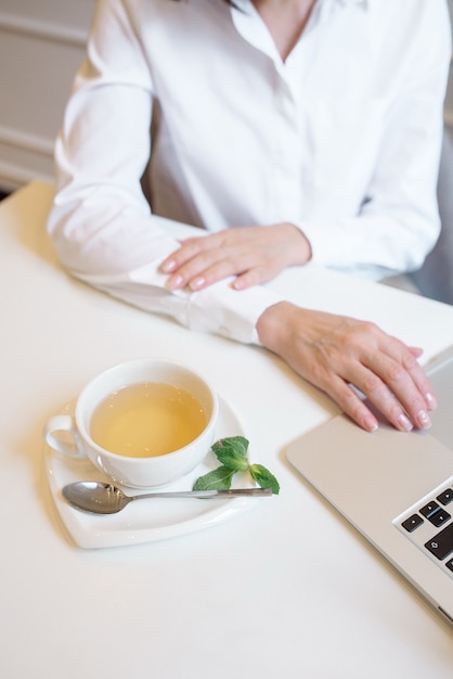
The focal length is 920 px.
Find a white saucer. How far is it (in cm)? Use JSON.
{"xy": [146, 510], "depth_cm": 63.0}
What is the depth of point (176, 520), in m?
0.62
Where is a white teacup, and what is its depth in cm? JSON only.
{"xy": [126, 462], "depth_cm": 60.1}
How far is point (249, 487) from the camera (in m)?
0.64
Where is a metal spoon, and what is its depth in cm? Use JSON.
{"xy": [118, 500], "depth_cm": 62.7}
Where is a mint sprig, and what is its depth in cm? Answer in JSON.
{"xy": [233, 465], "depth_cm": 63.9}
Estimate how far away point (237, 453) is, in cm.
64.5
